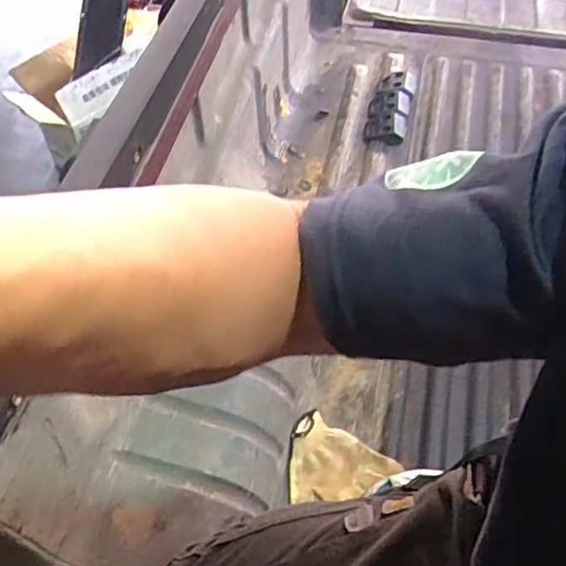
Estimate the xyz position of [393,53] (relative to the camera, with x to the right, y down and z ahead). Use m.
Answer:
(0.314, -0.650, 1.756)

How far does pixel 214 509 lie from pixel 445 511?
12.40 inches

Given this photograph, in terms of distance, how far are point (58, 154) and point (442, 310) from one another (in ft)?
8.356

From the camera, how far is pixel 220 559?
63.2 cm

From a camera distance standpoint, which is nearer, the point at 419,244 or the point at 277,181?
the point at 419,244

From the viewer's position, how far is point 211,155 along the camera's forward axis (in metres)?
1.120

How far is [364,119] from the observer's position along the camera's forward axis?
1.544 meters

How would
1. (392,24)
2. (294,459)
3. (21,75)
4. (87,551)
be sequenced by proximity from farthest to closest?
(21,75) → (392,24) → (294,459) → (87,551)

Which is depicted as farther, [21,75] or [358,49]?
[21,75]

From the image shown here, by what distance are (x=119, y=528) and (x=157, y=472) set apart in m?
0.078

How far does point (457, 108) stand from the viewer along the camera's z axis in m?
1.599

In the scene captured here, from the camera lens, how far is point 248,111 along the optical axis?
4.207 ft

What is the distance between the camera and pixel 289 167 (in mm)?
1465

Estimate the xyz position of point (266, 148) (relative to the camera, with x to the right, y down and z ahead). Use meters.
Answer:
(-0.038, -0.316, 1.452)

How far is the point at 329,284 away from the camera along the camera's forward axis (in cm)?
29.2

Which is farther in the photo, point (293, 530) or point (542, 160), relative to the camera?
point (293, 530)

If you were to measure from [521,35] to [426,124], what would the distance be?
514mm

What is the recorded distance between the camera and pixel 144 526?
765 mm

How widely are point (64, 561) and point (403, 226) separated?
641mm

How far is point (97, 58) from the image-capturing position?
8.429 feet

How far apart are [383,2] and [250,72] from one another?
0.848 meters

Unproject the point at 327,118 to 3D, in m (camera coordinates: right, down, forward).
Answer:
(0.115, -0.420, 1.582)

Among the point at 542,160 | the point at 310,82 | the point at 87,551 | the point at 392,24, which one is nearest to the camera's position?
the point at 542,160
